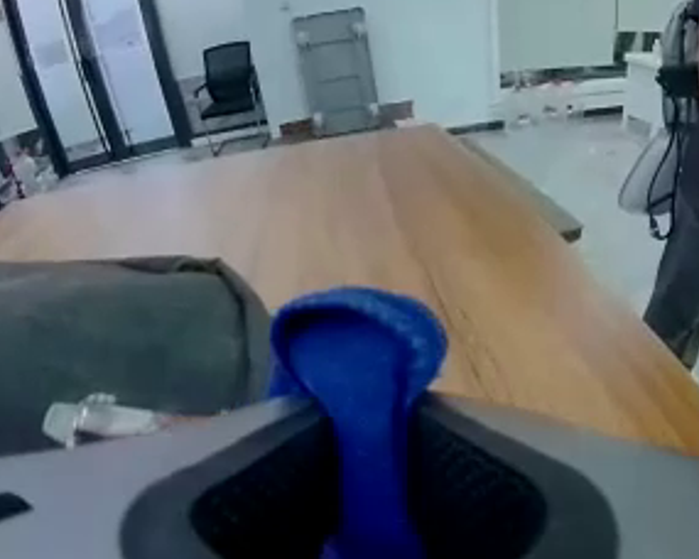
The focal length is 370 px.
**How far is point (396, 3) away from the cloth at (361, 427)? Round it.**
~369 centimeters

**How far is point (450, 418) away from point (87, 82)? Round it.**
~467 centimeters

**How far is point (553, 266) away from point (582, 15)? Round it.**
~450 centimeters

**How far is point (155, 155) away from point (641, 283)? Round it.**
~445 centimeters

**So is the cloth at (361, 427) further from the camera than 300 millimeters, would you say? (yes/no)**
No

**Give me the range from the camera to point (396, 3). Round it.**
That's 276 centimeters.

